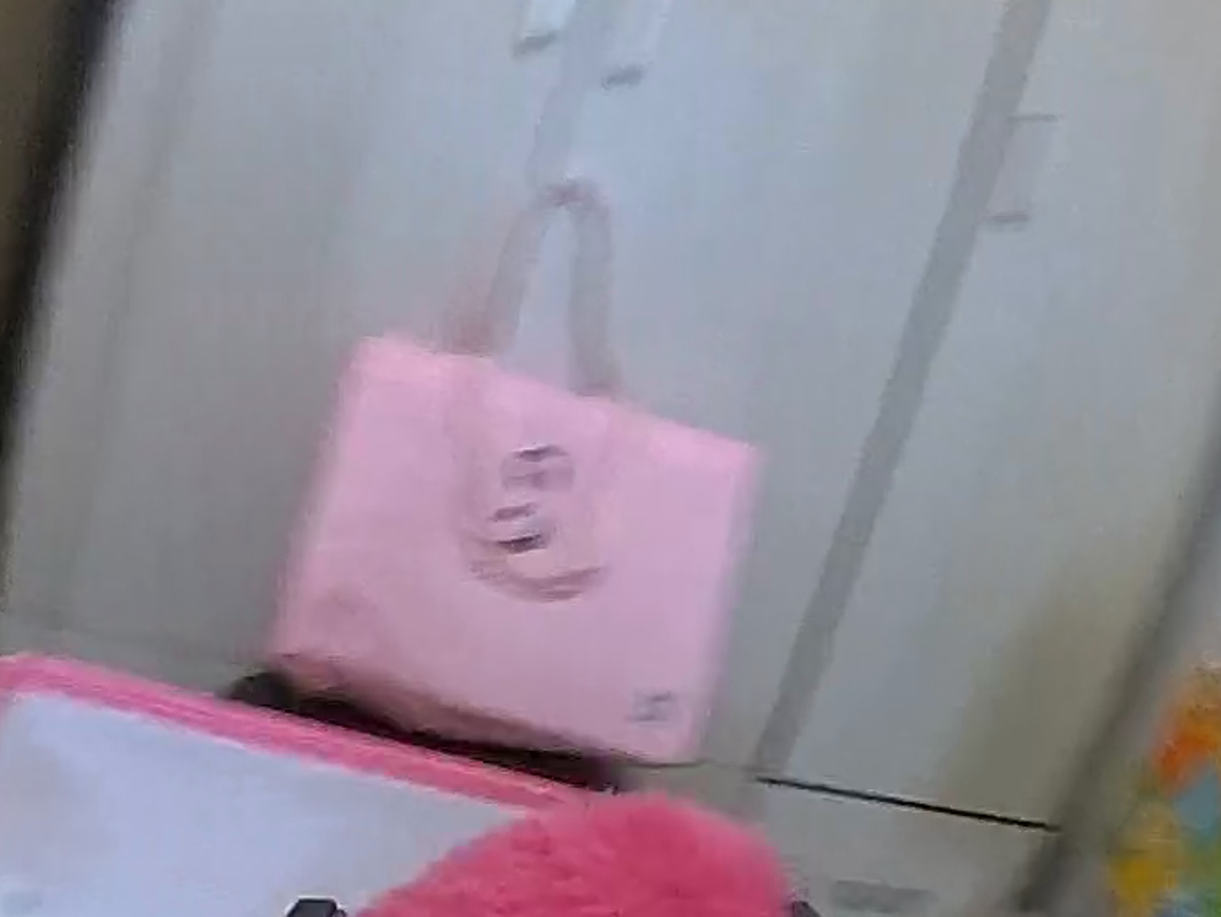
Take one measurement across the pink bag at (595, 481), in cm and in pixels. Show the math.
Physical size ~ 32.1 cm
Edge pixels: (337, 413), (746, 521)
Size in the image = sqrt((746 - 337)**2 + (521 - 413)**2) = 423 px
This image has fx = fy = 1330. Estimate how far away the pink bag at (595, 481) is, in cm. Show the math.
Distance from the camera = focal length * physical size / size in the image = 1330 * 32.1 / 423 = 100.9 cm
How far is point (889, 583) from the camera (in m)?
1.17
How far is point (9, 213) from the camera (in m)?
1.18
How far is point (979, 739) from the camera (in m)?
1.25
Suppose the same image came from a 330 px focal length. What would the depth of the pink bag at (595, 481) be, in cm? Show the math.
Distance from the camera = focal length * physical size / size in the image = 330 * 32.1 / 423 = 25.0 cm
